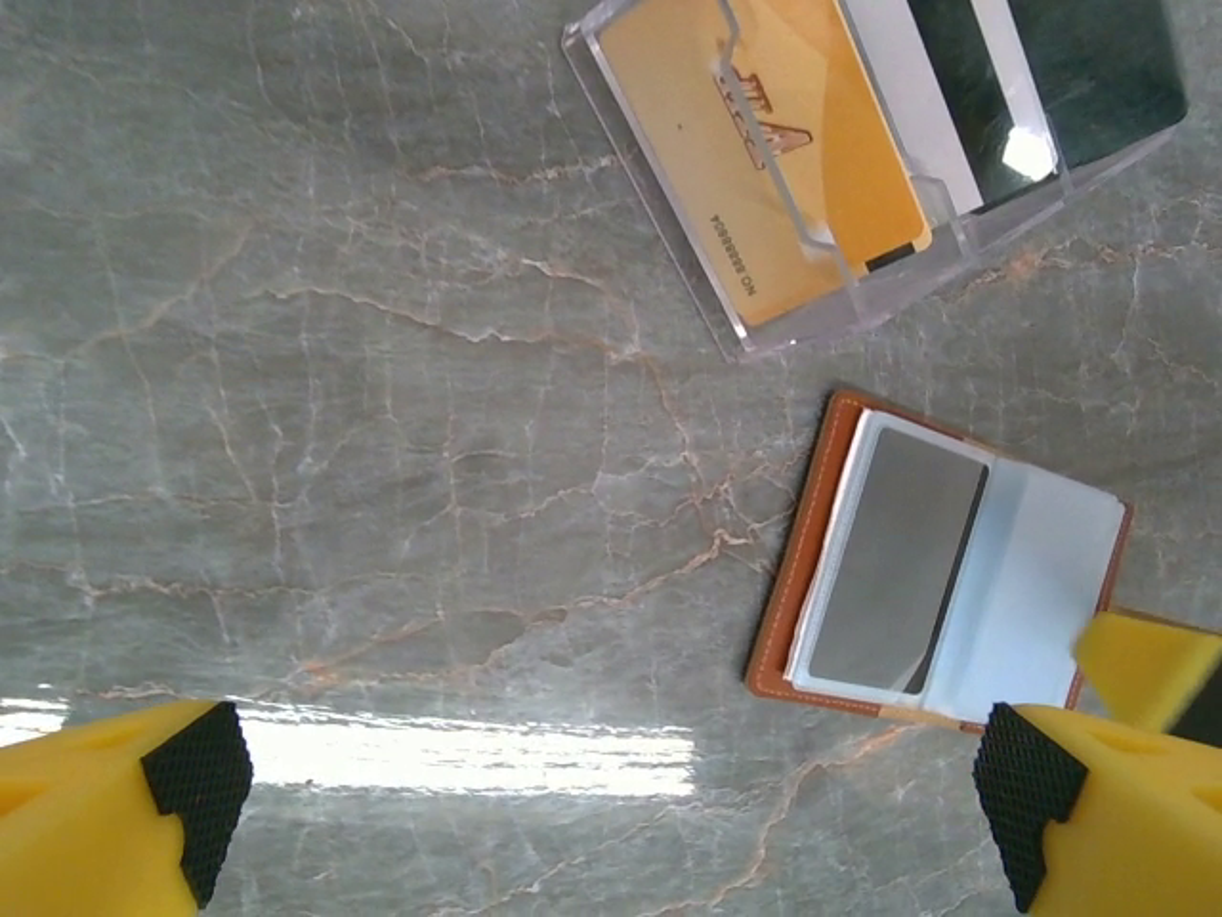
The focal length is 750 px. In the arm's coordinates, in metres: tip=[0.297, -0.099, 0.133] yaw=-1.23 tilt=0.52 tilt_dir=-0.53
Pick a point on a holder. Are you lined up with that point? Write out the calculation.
Holder: at (802, 574)
Where the gripper would land: (435, 538)
Error right in the image ≈ 0.118 m
Error up in the image ≈ -0.022 m
Image right, in the arm's axes = (cos(yaw), sin(yaw)) = (cos(-1.23), sin(-1.23)) = (0.334, -0.942)
Image up, in the arm's axes = (-sin(yaw), cos(yaw)) = (0.942, 0.334)
Move = error right × image right + error up × image up = 0.118 × (0.334, -0.942) + (-0.022) × (0.942, 0.334) = (0.019, -0.119) m
Goal = tip + move = (0.297, -0.099) + (0.019, -0.119) = (0.316, -0.218) m
Distance to move = √(0.019² + (-0.119)²) = 0.121 m
Lined up (within 0.02 m)? 0.121 ≥ 0.02, so no
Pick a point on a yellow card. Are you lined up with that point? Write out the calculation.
Yellow card: at (772, 132)
Where the gripper would land: (435, 538)
Error right in the image ≈ 0.086 m
Error up in the image ≈ 0.107 m
Image right, in the arm's axes = (cos(yaw), sin(yaw)) = (cos(-1.23), sin(-1.23)) = (0.334, -0.942)
Image up, in the arm's axes = (-sin(yaw), cos(yaw)) = (0.942, 0.334)
Move = error right × image right + error up × image up = 0.086 × (0.334, -0.942) + 0.107 × (0.942, 0.334) = (0.130, -0.045) m
Goal = tip + move = (0.297, -0.099) + (0.130, -0.045) = (0.427, -0.144) m
Distance to move = √(0.130² + (-0.045)²) = 0.138 m
Lined up (within 0.02 m)? 0.138 ≥ 0.02, so no
